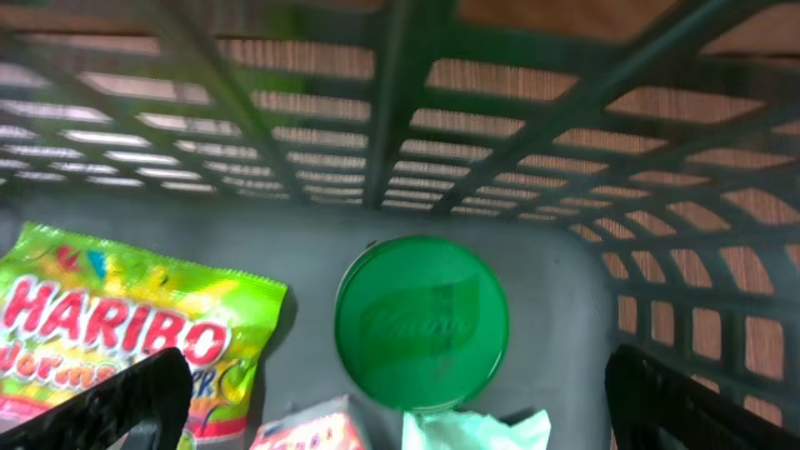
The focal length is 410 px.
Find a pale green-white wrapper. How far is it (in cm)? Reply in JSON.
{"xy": [481, 430], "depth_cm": 21.7}
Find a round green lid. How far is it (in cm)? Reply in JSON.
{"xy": [420, 321], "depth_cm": 14.8}
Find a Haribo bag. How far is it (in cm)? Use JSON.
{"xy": [119, 331], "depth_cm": 19.4}
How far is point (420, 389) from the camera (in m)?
0.148
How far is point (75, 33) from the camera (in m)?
0.070
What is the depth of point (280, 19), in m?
0.061
